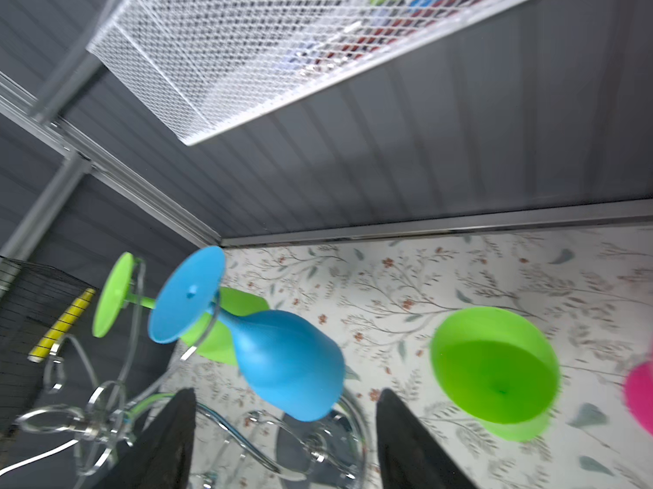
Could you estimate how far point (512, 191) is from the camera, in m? Roughly 0.453 meters from the viewpoint.
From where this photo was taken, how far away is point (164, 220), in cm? Around 70.2 centimeters.
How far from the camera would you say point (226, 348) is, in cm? Estimated at 31.5 centimeters.
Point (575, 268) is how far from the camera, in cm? It's 39.9 centimeters away.
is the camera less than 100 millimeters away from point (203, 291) nope
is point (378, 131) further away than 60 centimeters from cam nope
